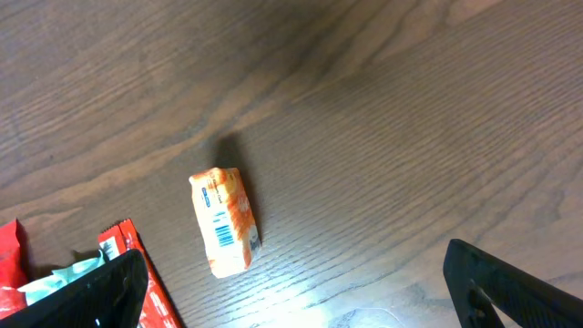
Query: I'd like the distance from the camera to the small orange tissue pack. In inches, please.
Result: 8.0
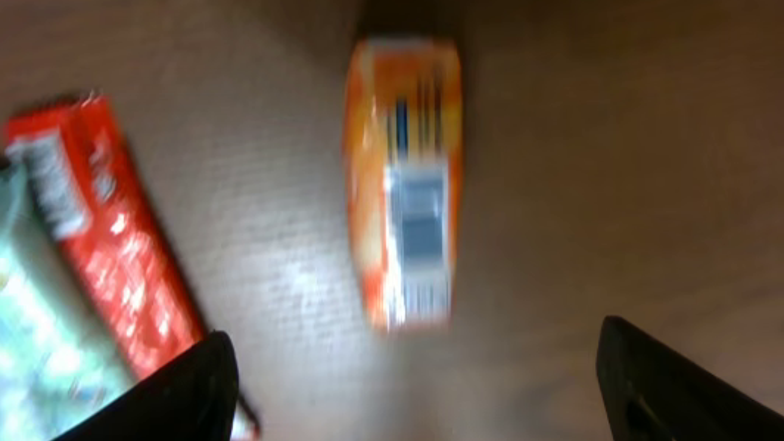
Query: I'd like the distance from the camera to the small orange-edged packet seen at (404, 77). In inches, please.
Result: 4.3
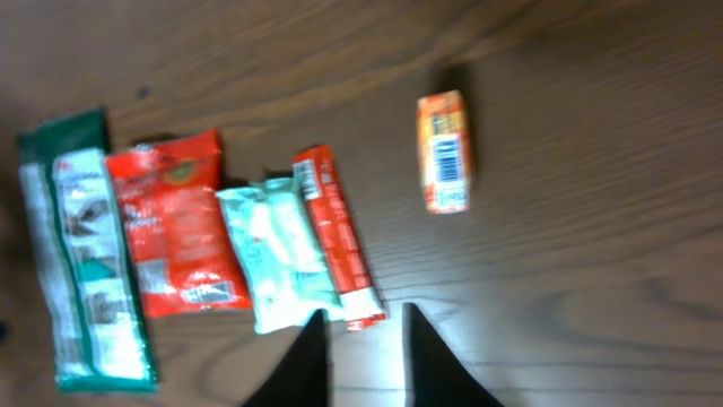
Query: I'd like the distance from the camera to the small orange box seen at (443, 130). In inches, please.
Result: 8.9
